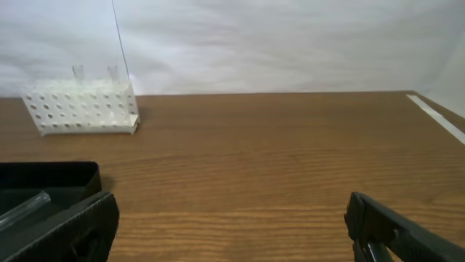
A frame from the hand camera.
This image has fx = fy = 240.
Query: Relative to where the hand is now, is the rack at x=81, y=108 left or right?
A: right
B: left
Result: B
Query: Along the line the hand is pointing, how far ahead of the fingertips does the rack at x=81, y=108 lie?
A: 100.2 centimetres
B: 32.6 centimetres
C: 57.2 centimetres
Result: B
